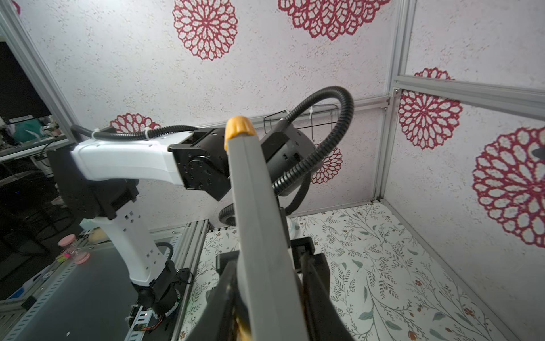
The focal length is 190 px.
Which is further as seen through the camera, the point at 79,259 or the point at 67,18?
the point at 79,259

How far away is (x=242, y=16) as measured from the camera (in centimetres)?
52.3

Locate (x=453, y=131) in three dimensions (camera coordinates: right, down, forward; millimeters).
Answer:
(453, -82, 470)

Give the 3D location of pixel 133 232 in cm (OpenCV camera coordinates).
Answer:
(-26.9, 12.0, 37.5)

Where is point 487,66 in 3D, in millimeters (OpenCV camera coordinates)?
(434, -187, 379)

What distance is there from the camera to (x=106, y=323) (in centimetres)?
52.1

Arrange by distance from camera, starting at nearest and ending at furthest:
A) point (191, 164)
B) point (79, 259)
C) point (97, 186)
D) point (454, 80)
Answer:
point (191, 164)
point (97, 186)
point (454, 80)
point (79, 259)

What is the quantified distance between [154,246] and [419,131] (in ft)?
2.532

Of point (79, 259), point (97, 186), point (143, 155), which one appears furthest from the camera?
point (79, 259)

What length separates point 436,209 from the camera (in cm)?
55.7

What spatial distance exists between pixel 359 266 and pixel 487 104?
1.494 ft

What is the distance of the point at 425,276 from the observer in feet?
1.662

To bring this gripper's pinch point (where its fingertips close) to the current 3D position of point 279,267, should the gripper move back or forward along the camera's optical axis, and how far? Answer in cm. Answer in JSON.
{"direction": "back", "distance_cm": 3.3}

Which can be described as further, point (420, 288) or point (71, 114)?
point (71, 114)

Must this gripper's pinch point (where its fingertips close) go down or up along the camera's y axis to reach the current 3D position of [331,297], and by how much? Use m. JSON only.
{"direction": "down", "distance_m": 0.266}

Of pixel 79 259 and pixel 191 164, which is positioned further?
pixel 79 259

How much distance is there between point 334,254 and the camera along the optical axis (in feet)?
1.957

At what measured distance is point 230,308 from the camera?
0.237 ft

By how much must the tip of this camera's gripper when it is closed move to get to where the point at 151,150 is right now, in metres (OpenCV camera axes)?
(-0.152, -0.071, 0.147)

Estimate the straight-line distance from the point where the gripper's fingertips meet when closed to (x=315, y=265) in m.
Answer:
0.099

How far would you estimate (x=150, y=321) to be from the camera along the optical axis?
0.502 meters

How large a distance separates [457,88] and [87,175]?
718 millimetres

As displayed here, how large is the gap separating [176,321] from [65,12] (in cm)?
79.8

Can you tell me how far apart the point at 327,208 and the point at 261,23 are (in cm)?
67.8

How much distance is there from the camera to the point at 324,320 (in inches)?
2.45

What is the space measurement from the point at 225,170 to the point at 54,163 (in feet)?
0.843

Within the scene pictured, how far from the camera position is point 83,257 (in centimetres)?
71.1
